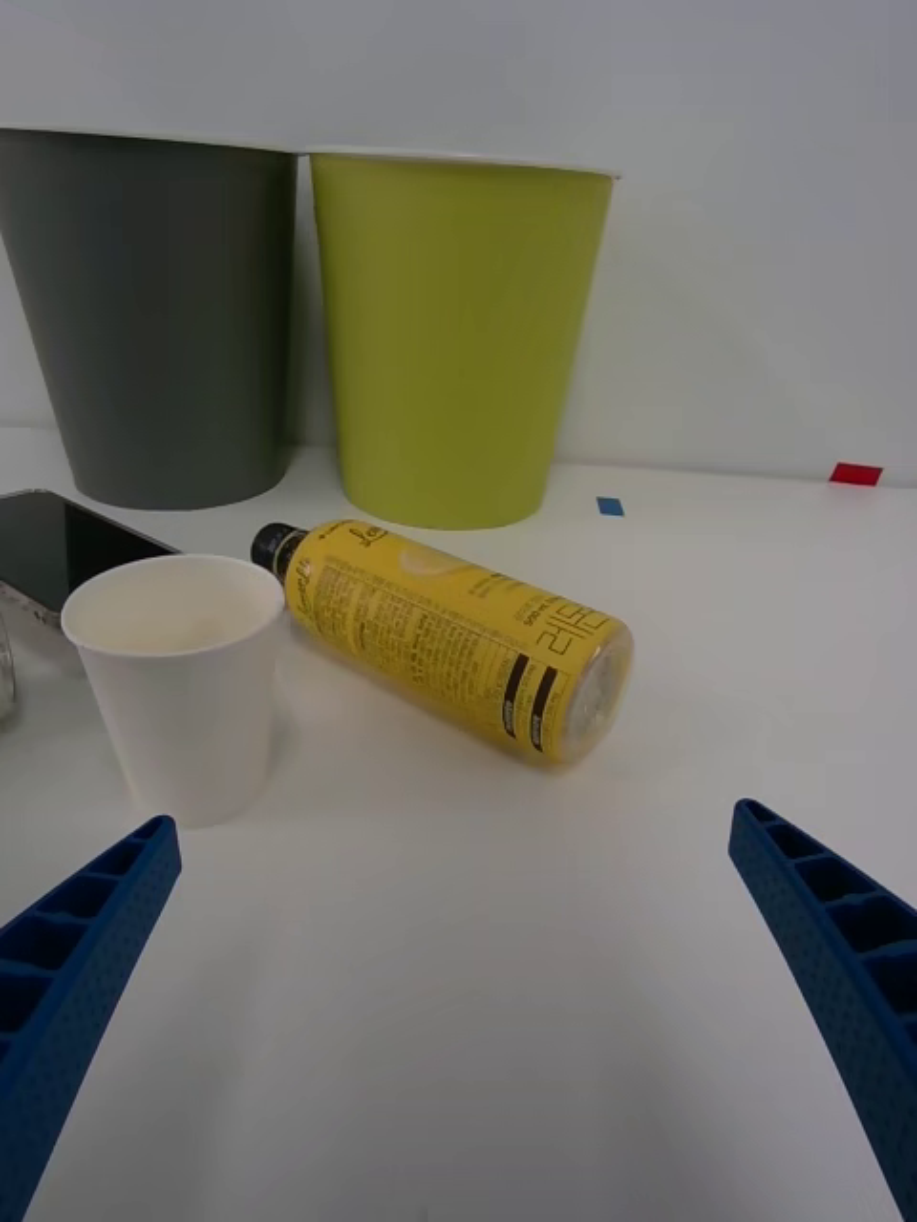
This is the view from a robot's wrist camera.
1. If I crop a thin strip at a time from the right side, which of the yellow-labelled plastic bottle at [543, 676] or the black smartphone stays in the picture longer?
the black smartphone
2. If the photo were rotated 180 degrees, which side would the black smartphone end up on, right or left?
right
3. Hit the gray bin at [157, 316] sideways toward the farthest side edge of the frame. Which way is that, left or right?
right
